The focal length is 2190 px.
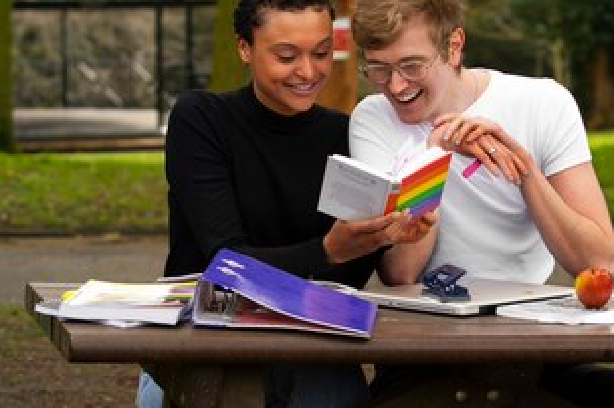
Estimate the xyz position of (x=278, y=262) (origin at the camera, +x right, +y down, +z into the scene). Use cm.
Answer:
(-7, 13, 497)

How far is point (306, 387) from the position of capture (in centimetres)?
485

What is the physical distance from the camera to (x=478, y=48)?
158 ft

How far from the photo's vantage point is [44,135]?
105ft

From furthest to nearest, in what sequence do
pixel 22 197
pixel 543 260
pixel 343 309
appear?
1. pixel 22 197
2. pixel 543 260
3. pixel 343 309

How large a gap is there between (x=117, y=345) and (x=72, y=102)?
1700 inches

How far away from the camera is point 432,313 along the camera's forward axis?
4.80 m

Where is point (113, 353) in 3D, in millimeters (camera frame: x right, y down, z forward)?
(-368, 285, 4182)

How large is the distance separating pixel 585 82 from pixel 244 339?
40286 mm

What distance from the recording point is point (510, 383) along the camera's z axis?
473 centimetres

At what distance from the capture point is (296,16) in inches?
200

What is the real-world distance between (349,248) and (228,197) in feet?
1.28

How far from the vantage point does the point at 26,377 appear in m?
9.21

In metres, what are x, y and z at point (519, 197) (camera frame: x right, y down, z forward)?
(0.52, -0.02, 5.31)

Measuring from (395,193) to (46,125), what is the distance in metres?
30.0

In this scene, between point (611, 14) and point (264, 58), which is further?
point (611, 14)

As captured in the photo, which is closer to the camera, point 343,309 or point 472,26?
point 343,309

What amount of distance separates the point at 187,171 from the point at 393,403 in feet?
2.61

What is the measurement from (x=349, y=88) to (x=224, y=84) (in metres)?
1.88

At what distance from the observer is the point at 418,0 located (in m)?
5.12

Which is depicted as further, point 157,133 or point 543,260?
point 157,133

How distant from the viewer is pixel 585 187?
5310mm

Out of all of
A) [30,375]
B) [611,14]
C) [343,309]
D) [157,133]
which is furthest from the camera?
[611,14]
